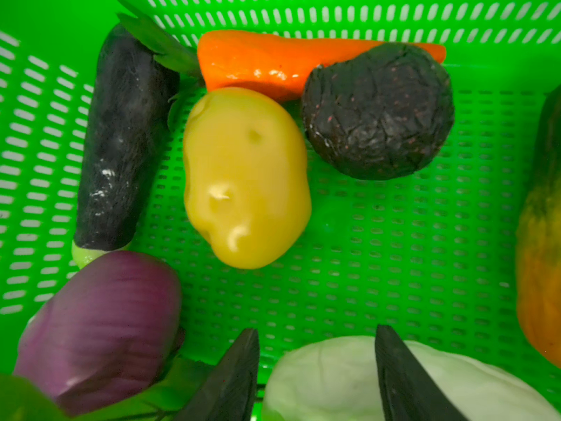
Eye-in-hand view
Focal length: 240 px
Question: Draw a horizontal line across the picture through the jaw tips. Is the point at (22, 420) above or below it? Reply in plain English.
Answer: The point at (22, 420) appears below the jaw tips in the picture.

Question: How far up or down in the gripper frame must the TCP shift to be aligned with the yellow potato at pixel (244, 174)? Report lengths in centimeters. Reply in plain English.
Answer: The up/down move of the end effector in its own frame that lines it up with the yellow potato at pixel (244, 174) is 4.8 centimeters up.

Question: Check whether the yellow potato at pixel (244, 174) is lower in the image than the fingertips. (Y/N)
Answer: N.

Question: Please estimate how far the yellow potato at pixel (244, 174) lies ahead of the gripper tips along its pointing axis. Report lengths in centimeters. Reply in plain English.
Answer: Along where the gripper points, the separation between its tips and the yellow potato at pixel (244, 174) is 4.5 centimeters.

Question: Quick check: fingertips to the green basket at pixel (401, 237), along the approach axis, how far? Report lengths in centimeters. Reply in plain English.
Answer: The green basket at pixel (401, 237) lies ahead of the gripper tips, along the gripper axis, by 5.7 centimeters.

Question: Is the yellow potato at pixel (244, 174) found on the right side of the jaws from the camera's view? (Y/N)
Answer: N

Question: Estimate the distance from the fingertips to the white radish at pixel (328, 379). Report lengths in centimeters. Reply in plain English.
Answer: From the fingertips, the distance to the white radish at pixel (328, 379) comes to 2.6 centimeters.

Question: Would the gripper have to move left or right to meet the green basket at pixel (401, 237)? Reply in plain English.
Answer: With respect to the fingers, the green basket at pixel (401, 237) is located on the right.

